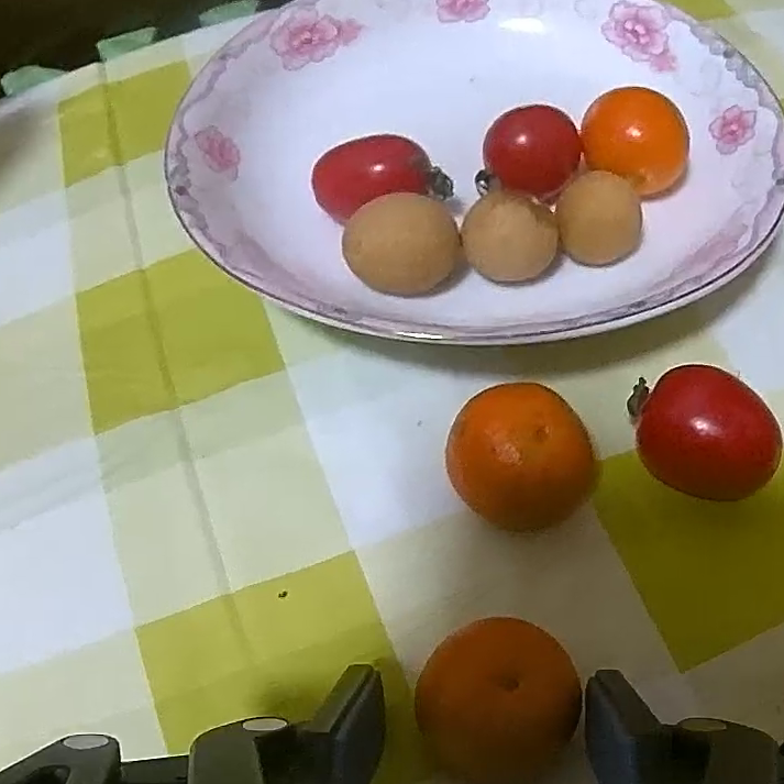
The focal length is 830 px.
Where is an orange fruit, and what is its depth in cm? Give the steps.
Pixel: (500, 696)
Opposite edges: (443, 769), (549, 636)
Size in the image = √((549 - 443)² + (769 - 636)²) = 170 px
Physical size ≈ 3.1 cm
Depth = focal length × physical size / size in the image = 830 × 3.1 / 170 = 15.1 cm
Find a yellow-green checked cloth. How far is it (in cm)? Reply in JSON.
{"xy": [91, 487], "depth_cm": 19.0}
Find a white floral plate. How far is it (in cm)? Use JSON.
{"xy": [427, 51], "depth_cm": 25.8}
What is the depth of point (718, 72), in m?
0.232
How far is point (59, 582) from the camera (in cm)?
17.8
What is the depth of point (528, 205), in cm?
19.8
